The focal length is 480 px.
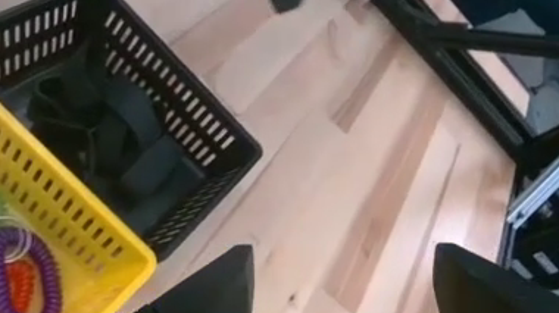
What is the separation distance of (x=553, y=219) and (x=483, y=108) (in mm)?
207

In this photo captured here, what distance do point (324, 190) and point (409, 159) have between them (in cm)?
14.0

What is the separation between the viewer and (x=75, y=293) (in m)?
0.273

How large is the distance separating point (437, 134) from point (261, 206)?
0.947ft

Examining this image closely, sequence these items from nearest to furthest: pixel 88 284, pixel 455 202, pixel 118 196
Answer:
pixel 88 284
pixel 118 196
pixel 455 202

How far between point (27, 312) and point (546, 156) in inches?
24.67

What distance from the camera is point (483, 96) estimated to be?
0.643 m

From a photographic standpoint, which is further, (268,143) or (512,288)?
(268,143)

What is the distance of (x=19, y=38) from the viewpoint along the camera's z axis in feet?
0.952

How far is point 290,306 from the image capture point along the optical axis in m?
0.352

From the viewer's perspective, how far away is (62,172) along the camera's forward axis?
0.800 feet

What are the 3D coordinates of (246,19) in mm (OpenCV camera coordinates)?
(-31, -130, 463)

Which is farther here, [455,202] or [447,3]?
[447,3]

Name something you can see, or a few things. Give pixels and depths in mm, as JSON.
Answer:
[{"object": "black basket", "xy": [112, 132], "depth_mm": 301}, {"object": "table", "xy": [340, 191], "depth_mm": 435}]

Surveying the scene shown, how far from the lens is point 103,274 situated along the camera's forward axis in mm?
271

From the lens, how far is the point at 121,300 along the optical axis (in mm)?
232

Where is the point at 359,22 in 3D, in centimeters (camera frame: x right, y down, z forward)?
(9.7, -16.0, 57.5)

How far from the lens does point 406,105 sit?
1.828 feet
